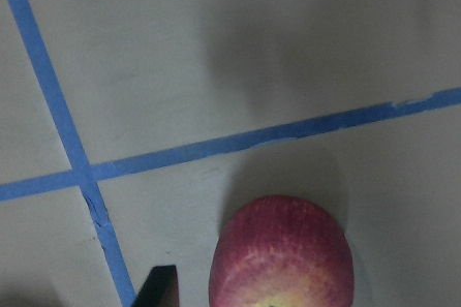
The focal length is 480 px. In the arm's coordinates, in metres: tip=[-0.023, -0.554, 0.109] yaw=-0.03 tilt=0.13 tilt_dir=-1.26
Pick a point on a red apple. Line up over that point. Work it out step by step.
Red apple: at (282, 278)
Spot straight below the gripper: (298, 159)
Gap right in the picture ~ -0.012 m
Gap up in the picture ~ -0.035 m
Picture right, in the arm's axes = (cos(yaw), sin(yaw)) = (cos(-0.03), sin(-0.03)) = (1.000, -0.030)
Picture up, in the arm's axes = (-sin(yaw), cos(yaw)) = (0.030, 1.000)
Move = gap right * picture right + gap up * picture up = -0.012 * (1.000, -0.030) + (-0.035) * (0.030, 1.000) = (-0.013, -0.035) m
Goal = tip + move = (-0.023, -0.554) + (-0.013, -0.035) = (-0.036, -0.589) m
Length of the move = sqrt((-0.013)**2 + (-0.035)**2) = 0.037 m
Lined up already (within 0.02 m)? 0.037 >= 0.02, so no
